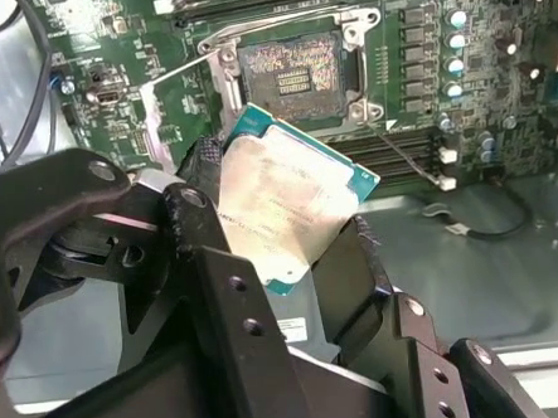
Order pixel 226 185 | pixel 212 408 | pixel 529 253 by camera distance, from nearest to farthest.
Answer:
pixel 212 408 → pixel 226 185 → pixel 529 253

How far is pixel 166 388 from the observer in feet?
0.22

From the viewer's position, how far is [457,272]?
0.927 feet

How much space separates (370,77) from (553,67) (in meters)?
0.10

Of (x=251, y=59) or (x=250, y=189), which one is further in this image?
(x=251, y=59)

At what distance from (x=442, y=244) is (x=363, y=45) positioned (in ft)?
0.41

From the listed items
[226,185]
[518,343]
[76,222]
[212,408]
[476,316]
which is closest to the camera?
[212,408]

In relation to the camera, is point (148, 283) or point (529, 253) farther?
point (529, 253)

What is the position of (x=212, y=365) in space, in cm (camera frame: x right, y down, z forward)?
(-1.0, 2.3, 7.1)

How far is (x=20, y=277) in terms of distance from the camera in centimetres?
8.3

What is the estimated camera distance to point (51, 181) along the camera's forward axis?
0.09m

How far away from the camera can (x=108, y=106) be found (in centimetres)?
30.4

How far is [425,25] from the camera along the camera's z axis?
0.940 feet

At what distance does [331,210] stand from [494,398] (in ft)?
0.22

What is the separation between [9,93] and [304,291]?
224 mm

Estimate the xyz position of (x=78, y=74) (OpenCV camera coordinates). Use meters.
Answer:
(-0.119, -0.080, 0.293)

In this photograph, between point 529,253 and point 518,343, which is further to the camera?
point 529,253

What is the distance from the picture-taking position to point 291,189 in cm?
14.4

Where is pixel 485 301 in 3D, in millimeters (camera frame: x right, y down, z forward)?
(105, 47, 259)

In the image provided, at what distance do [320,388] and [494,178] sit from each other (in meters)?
0.29

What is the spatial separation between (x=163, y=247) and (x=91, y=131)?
234 millimetres

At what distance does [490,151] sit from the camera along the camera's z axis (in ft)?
1.07

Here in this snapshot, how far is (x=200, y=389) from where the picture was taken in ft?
0.23
